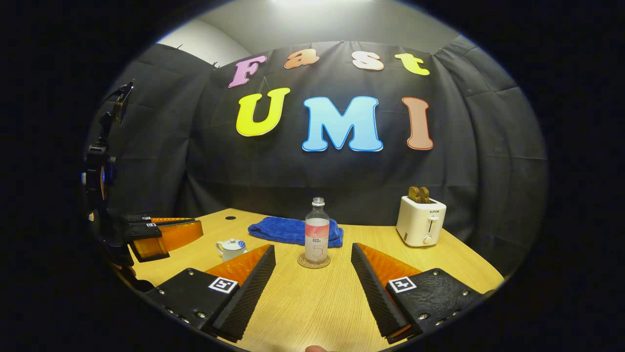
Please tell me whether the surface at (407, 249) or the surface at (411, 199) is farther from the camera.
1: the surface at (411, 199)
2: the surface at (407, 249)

1

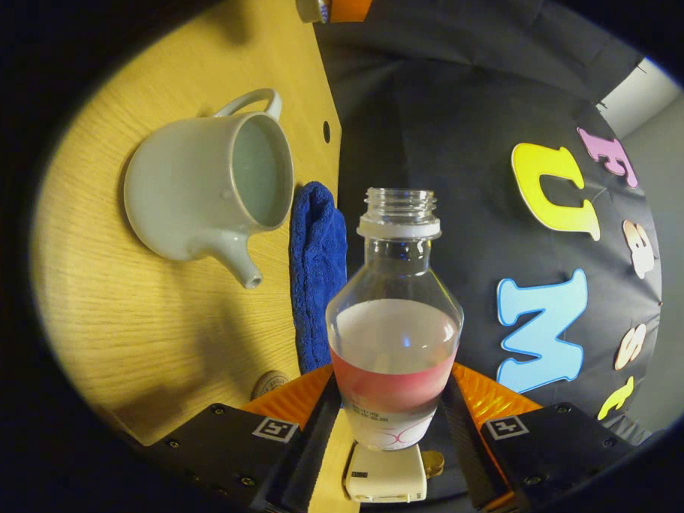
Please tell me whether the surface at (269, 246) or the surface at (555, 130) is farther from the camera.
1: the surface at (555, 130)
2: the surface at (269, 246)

1

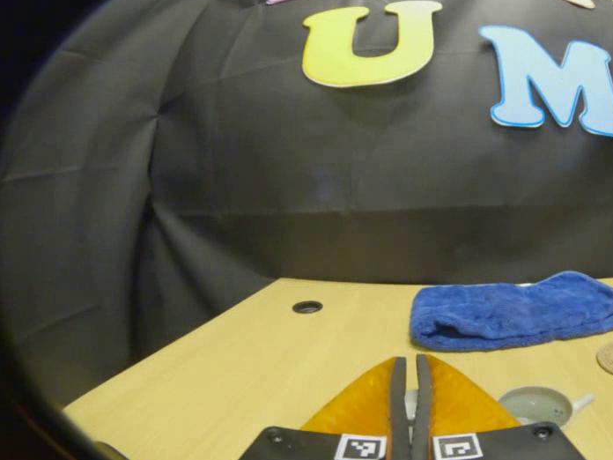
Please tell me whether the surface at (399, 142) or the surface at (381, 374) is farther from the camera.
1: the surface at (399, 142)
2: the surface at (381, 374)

1

